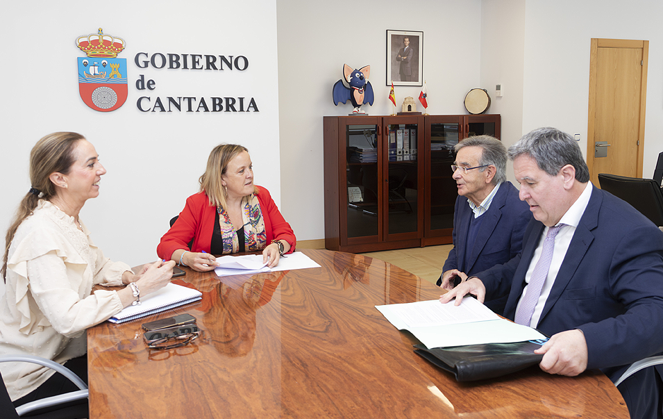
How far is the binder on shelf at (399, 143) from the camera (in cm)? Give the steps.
Opposite edges: (399, 129), (399, 160)
Real span ≈ 37.0 cm
Apparent span = 160 − 129 = 31 px
Focal length ≈ 500 px
Distance = focal length × real span / apparent span = 500 × 37.0 / 31 = 596.8 cm
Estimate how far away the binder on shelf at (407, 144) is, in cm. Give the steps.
Opposite edges: (406, 128), (406, 160)
Real span ≈ 37.3 cm
Apparent span = 160 − 128 = 32 px
Distance = focal length × real span / apparent span = 500 × 37.3 / 32 = 582.8 cm
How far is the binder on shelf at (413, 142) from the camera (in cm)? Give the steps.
Opposite edges: (413, 128), (413, 160)
Real span ≈ 37.2 cm
Apparent span = 160 − 128 = 32 px
Distance = focal length × real span / apparent span = 500 × 37.2 / 32 = 581.2 cm
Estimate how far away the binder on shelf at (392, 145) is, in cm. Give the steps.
Opposite edges: (392, 129), (392, 161)
Real span ≈ 36.9 cm
Apparent span = 161 − 129 = 32 px
Distance = focal length × real span / apparent span = 500 × 36.9 / 32 = 576.6 cm
